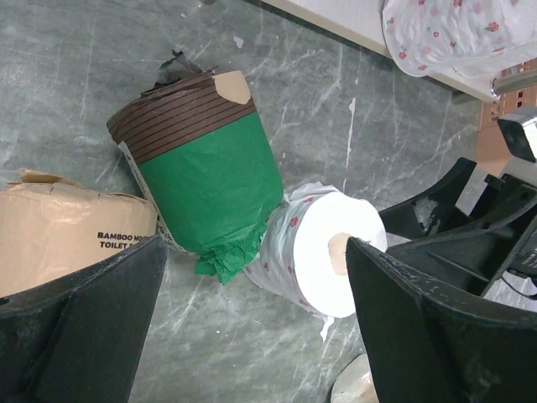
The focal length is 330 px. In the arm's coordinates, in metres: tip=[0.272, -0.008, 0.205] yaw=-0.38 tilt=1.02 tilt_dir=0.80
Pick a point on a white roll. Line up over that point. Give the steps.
White roll: pixel (300, 266)
Spot straight below the gripper: (192, 233)
Error right in the image: about 0.081 m
Error up in the image: about -0.028 m
Image right, in the arm's axes = (cos(yaw), sin(yaw)) = (cos(-0.38), sin(-0.38)) = (0.929, -0.371)
Image up, in the arm's axes = (-sin(yaw), cos(yaw)) = (0.371, 0.929)
Move = error right * image right + error up * image up = 0.081 * (0.929, -0.371) + (-0.028) * (0.371, 0.929) = (0.065, -0.056) m
Target = tip + move = (0.272, -0.008) + (0.065, -0.056) = (0.337, -0.064) m
Distance to move = sqrt(0.065^2 + (-0.056)^2) = 0.086 m
Already lined up (within 0.02 m)? 0.086 >= 0.02, so no
